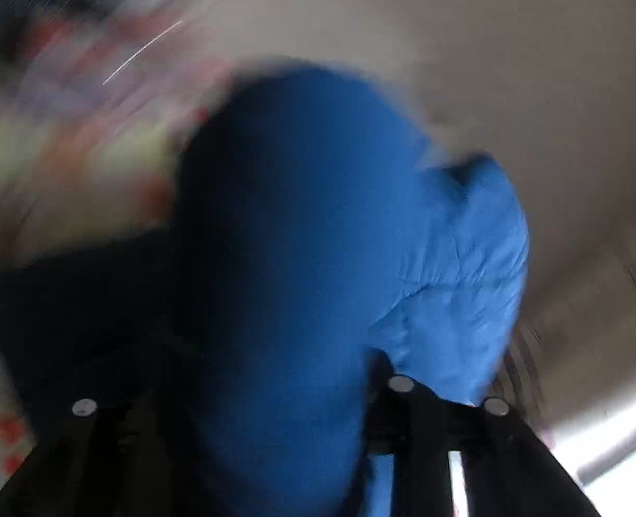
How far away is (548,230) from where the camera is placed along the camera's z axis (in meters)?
0.978

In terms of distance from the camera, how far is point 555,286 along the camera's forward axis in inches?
39.18

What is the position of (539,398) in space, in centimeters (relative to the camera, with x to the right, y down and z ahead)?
(57.8, 36.5, 63.3)

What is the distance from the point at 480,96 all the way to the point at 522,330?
2.724 ft

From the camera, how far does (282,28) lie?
1.218m

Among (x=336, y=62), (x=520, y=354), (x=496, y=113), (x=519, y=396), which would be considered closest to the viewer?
(x=519, y=396)

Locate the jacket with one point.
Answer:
(293, 240)

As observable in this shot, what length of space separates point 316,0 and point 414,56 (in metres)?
0.540

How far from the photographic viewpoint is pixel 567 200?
0.918 m

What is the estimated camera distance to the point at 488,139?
101.3cm

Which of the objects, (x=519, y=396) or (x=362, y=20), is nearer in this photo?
(x=519, y=396)

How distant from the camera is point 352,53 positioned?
112.5cm

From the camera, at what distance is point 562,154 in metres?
0.893

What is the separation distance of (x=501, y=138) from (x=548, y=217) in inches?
13.36

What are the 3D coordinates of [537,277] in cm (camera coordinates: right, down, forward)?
(84.1, 8.0, 102.7)

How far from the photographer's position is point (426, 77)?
1.056m

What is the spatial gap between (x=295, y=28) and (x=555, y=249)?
4.674 feet

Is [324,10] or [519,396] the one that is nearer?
[519,396]
